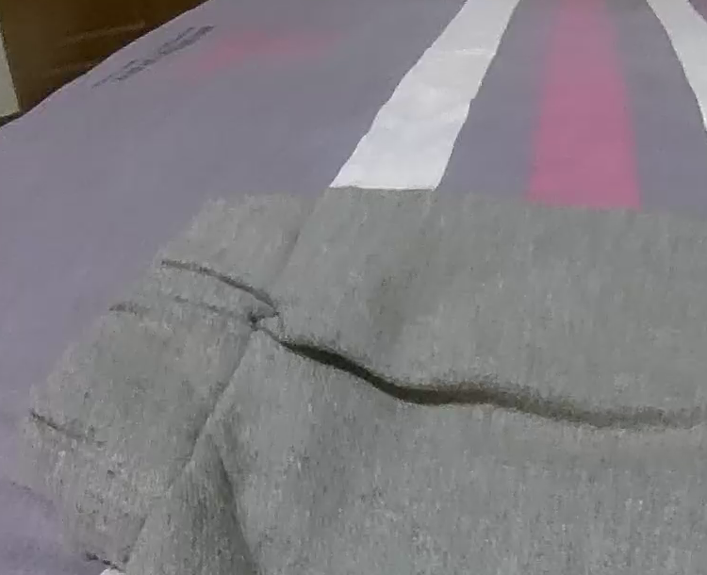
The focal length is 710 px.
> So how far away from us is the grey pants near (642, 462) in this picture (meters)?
Maybe 0.169 m.
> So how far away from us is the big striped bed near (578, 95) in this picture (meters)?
Maybe 0.446 m.
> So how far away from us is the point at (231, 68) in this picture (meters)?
Maybe 0.558 m.
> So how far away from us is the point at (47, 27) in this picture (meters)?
Maybe 2.058 m.
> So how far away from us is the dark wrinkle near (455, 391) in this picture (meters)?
Maybe 0.196 m.
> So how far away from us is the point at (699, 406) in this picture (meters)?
Maybe 0.183 m.
